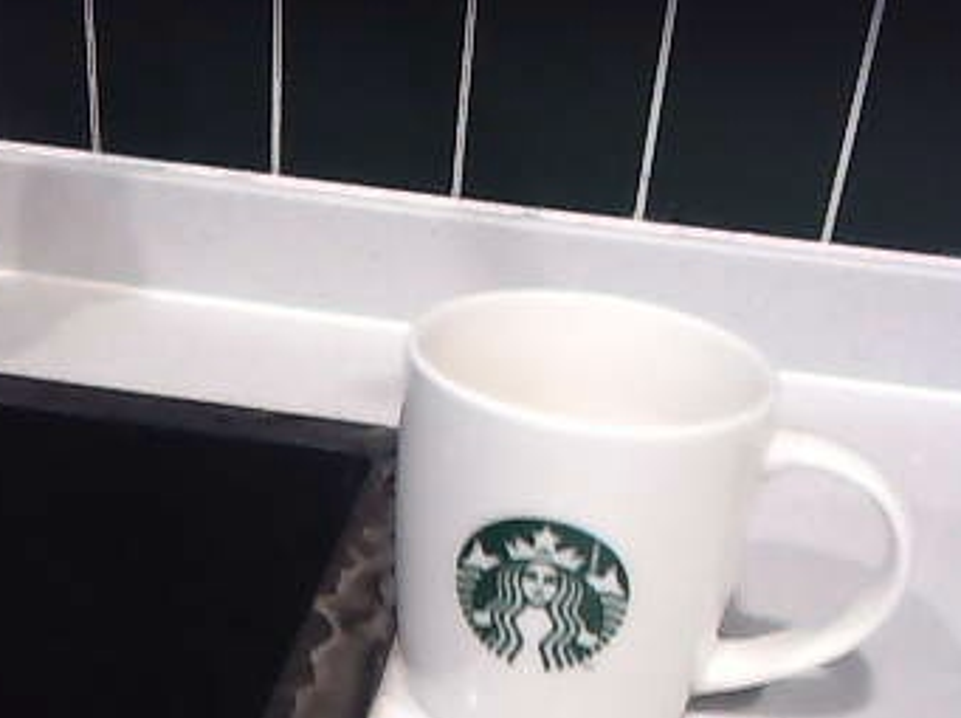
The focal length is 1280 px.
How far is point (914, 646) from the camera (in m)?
0.37
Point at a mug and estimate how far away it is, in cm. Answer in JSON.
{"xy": [587, 446], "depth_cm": 26.2}
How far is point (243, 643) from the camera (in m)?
0.47
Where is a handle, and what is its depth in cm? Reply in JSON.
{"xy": [745, 663], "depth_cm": 31.8}
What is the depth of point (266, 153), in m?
0.54
